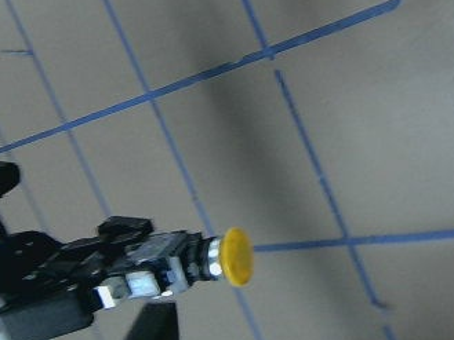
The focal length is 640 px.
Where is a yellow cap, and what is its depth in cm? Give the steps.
Position in the image: (235, 251)
Opposite edges: (236, 227), (236, 287)
Size in pixels = 287 − 227 = 60 px
Real size ≈ 4.3 cm
Depth = focal length × real size / size in pixels = 640 × 4.3 / 60 = 45.9 cm
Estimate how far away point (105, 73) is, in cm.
91.9
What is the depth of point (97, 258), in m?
0.49
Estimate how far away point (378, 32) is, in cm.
62.5
